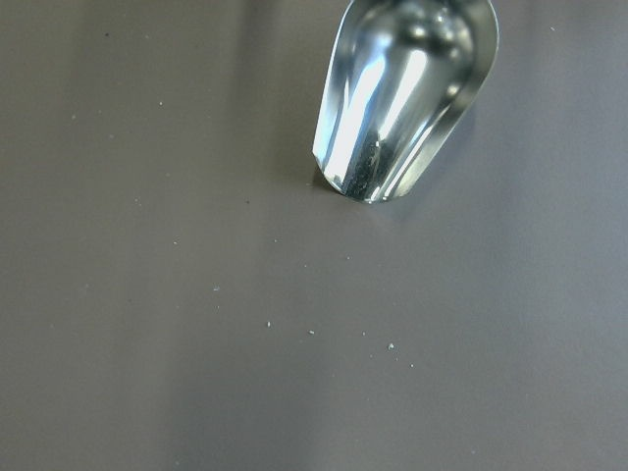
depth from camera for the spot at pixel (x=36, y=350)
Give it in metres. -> about 0.308 m
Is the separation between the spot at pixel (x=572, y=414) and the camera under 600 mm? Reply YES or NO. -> YES
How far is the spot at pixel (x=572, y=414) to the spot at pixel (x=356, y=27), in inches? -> about 10.9 in
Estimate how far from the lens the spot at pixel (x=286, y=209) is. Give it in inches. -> about 12.2 in
